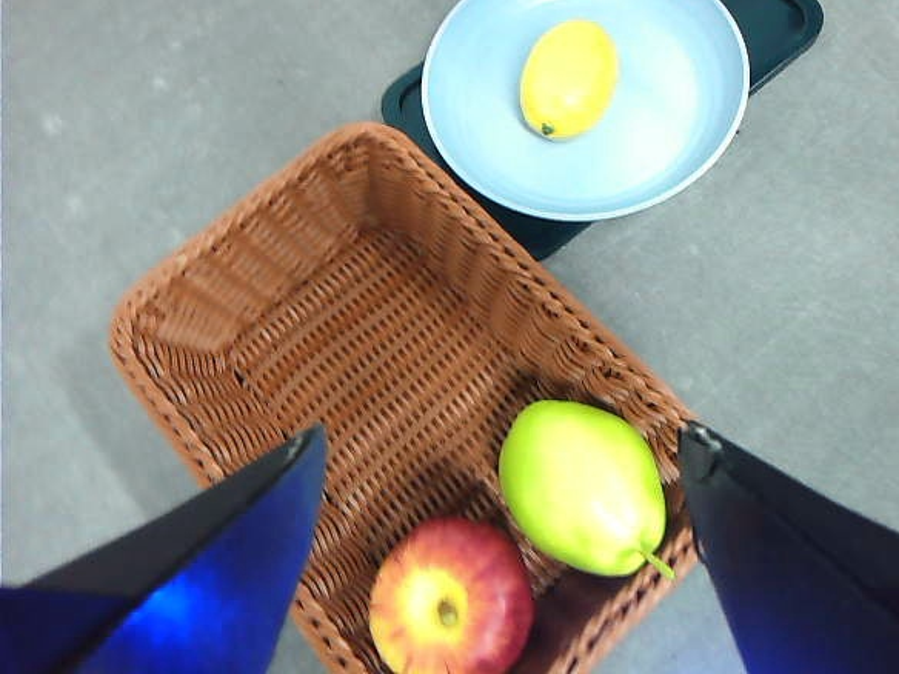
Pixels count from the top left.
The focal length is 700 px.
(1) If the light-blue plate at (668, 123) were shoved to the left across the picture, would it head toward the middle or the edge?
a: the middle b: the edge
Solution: a
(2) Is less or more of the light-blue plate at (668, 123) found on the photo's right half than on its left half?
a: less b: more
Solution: b
